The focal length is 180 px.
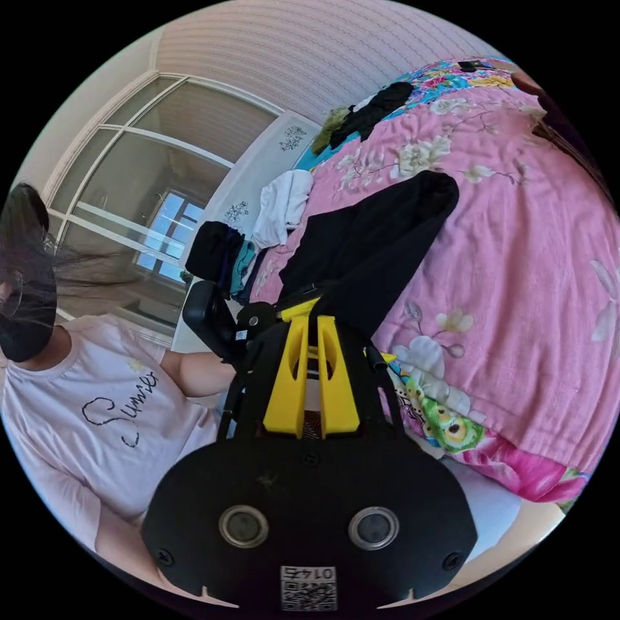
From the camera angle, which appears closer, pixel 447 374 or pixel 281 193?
pixel 447 374

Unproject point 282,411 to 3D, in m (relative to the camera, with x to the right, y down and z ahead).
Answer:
(-0.011, 0.036, 0.062)

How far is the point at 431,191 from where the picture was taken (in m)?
0.19

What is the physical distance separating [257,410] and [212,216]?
146.5cm

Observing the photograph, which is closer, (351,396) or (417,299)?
(351,396)

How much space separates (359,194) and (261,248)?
1.958 ft

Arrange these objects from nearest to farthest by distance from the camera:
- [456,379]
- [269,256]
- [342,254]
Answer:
[456,379]
[342,254]
[269,256]

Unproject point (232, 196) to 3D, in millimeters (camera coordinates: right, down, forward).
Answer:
(-592, -898, 1118)

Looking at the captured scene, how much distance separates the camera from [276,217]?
2.027ft

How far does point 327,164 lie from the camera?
2.071 ft

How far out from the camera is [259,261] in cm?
86.8

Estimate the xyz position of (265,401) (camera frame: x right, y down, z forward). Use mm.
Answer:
(-18, 33, 65)

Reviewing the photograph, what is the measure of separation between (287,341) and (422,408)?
0.16 meters

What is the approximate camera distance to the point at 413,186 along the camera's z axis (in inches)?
8.19

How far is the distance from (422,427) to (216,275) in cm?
89.7

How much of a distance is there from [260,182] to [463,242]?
59.69 inches

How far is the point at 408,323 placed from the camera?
0.639 ft

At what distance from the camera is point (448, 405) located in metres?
0.13

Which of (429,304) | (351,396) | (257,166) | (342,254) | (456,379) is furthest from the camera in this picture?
(257,166)

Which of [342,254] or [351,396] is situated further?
[342,254]

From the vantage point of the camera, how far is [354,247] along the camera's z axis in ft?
0.98

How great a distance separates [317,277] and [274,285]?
0.26 m

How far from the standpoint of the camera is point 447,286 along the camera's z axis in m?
0.16
